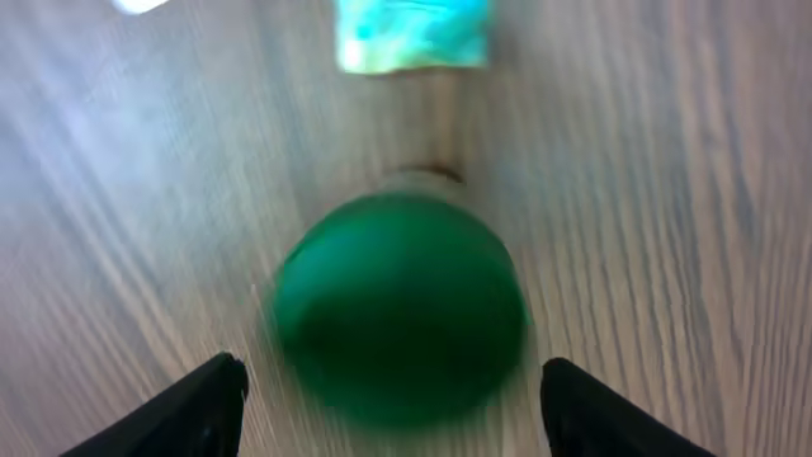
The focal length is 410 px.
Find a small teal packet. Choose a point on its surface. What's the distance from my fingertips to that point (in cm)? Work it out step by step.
Where the fingertips would meet: at (401, 377), depth ≈ 9.5 cm
Small teal packet: at (396, 33), depth ≈ 13.5 cm
Ahead = object depth - fingertip depth = 13.5 - 9.5 = 4.0 cm
Right of the fingertips ≈ -0.2 cm
Down from the fingertips ≈ -9.8 cm
Distance = √(ahead² + right² + down²) = √(4.0² + (-0.2)² + (-9.8)²) = 10.6 cm
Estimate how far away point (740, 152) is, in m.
0.173
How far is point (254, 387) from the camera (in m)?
0.226
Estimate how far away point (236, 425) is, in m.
0.086
